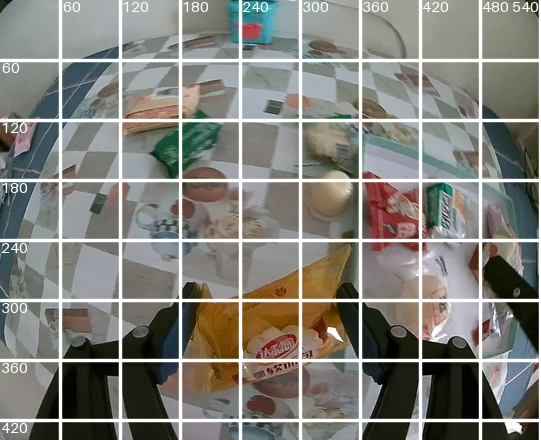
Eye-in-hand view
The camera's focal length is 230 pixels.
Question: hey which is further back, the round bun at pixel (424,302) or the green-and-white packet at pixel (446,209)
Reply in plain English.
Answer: The green-and-white packet is farther.

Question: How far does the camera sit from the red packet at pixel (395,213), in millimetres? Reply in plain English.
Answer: The depth is 187 mm.

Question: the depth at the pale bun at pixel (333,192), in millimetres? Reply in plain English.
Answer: Approximately 196 mm.

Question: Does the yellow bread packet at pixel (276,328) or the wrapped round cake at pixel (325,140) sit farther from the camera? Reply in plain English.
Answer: The wrapped round cake.

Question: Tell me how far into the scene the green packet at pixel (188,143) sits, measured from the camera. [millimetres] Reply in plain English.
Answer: 218 mm or so.

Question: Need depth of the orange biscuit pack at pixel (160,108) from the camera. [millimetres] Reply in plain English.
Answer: 233 mm, roughly.

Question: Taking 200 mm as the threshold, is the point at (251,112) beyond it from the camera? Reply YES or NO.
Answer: YES

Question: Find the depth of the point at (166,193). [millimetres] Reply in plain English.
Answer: Approximately 227 mm.

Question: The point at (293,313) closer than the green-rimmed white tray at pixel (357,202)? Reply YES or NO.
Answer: YES

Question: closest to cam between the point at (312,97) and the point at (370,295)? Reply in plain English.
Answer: the point at (370,295)

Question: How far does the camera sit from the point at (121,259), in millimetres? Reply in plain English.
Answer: Roughly 201 mm.

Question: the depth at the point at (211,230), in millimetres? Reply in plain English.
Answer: Close to 215 mm.

